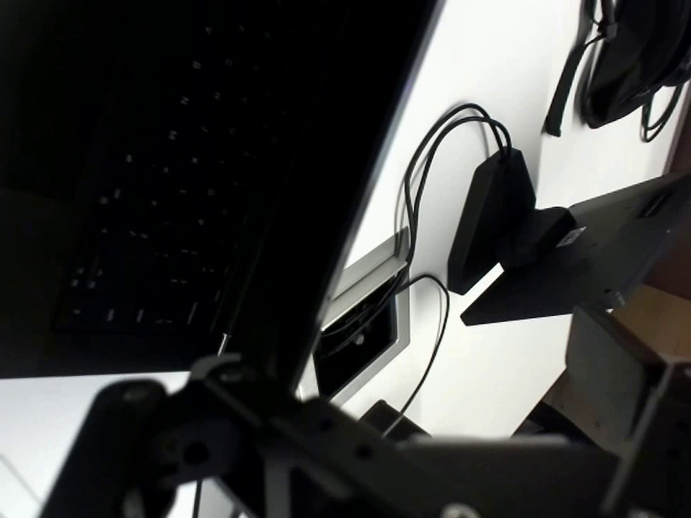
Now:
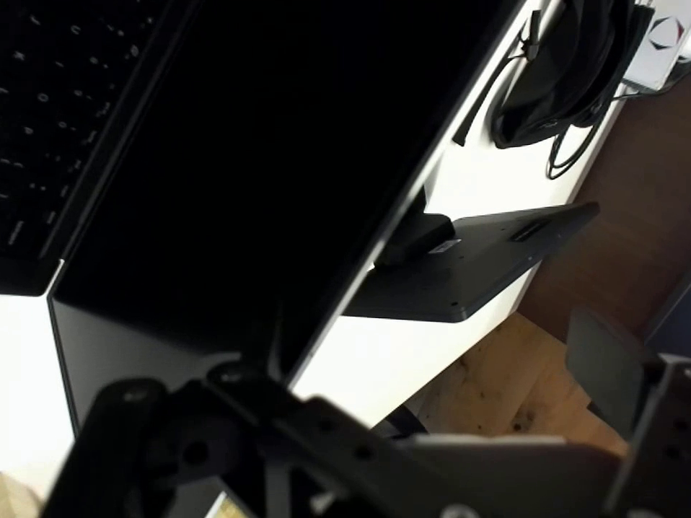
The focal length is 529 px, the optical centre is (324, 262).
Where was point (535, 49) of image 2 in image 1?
[614, 27]
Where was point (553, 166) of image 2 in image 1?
[647, 128]
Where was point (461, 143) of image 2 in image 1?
[556, 133]
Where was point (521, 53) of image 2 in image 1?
[598, 35]
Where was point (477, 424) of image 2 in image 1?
hidden
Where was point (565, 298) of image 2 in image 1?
[688, 257]
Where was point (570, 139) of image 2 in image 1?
[660, 98]
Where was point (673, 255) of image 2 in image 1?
out of view
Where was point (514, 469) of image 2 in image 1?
on the gripper
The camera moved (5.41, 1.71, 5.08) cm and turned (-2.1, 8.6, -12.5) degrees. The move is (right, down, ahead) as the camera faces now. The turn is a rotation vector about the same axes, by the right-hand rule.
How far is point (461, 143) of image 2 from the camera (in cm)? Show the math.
In image 1: (556, 133)
Lens distortion: small
Without the rotation = (556, 133) rotated by (2.1, -8.6, 12.5) degrees = (491, 163)
Disparity in x = 491 - 461 = 30 px
Pixels from centre = 491 - 324 = 167 px
Depth = (focal length * move right - pixels from centre * move ahead) / disparity = (529 * 5.41 - 167 * 5.08) / 30 = (2861.89 - 848.36) / 30 = 2013.53 / 30 = 67.1 cm
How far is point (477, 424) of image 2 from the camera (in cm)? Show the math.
In image 1: hidden, so can't triangulate
Depth by eye: about 206.0 cm
